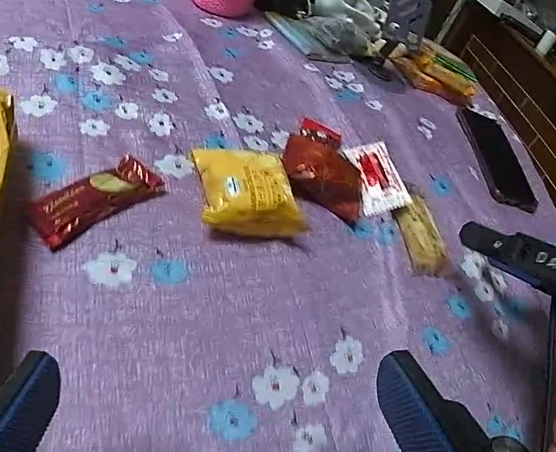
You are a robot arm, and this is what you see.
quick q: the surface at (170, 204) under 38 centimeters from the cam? yes
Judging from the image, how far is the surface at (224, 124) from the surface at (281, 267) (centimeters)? About 13.0 centimeters apart.
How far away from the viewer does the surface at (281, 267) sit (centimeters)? That's 26.6 centimeters.
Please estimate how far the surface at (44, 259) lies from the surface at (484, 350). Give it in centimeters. Roughly 29.9 centimeters.
